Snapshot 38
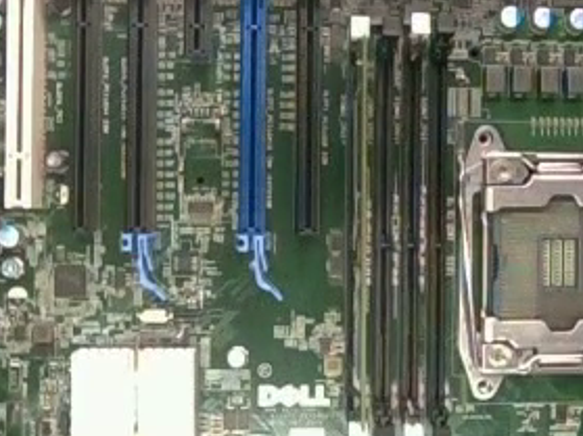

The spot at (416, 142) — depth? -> 31.0 cm
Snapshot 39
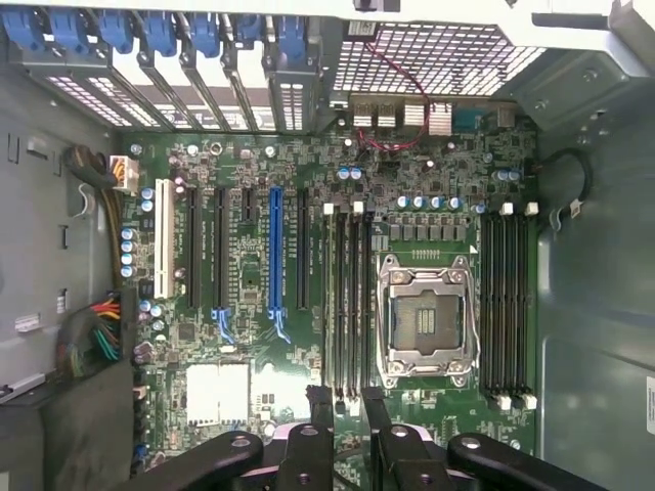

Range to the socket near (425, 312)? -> 31.5 cm
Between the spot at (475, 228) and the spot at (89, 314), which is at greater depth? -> the spot at (475, 228)
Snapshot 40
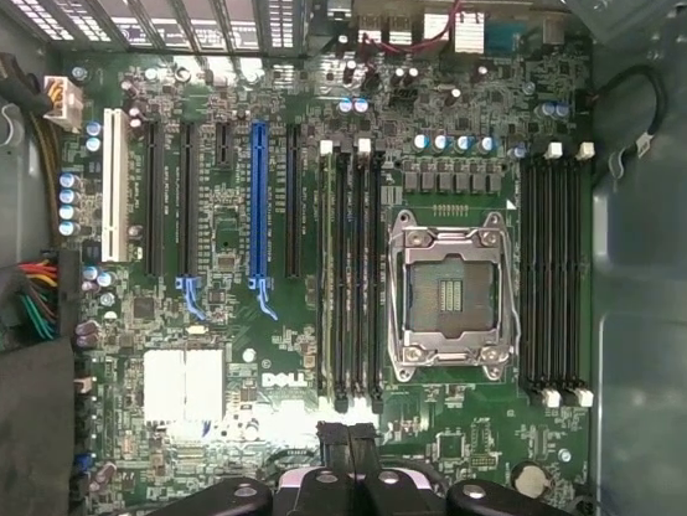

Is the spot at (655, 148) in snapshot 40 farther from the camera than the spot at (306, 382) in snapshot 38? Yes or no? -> no
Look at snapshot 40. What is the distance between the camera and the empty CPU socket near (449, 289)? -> 30.1 cm
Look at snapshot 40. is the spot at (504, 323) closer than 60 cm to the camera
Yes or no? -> yes
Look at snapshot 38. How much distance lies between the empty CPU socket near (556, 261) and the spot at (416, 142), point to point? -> 7.0 cm
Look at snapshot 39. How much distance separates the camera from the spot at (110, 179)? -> 25.8 cm
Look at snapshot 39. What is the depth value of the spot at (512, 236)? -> 31.9 cm
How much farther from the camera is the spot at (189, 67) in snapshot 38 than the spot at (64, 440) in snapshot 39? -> 11.1 cm
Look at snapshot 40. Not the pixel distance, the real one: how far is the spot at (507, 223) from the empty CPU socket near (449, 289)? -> 5.6 cm
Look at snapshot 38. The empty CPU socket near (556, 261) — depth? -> 30.8 cm
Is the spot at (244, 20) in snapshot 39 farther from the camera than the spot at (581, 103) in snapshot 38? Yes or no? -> no
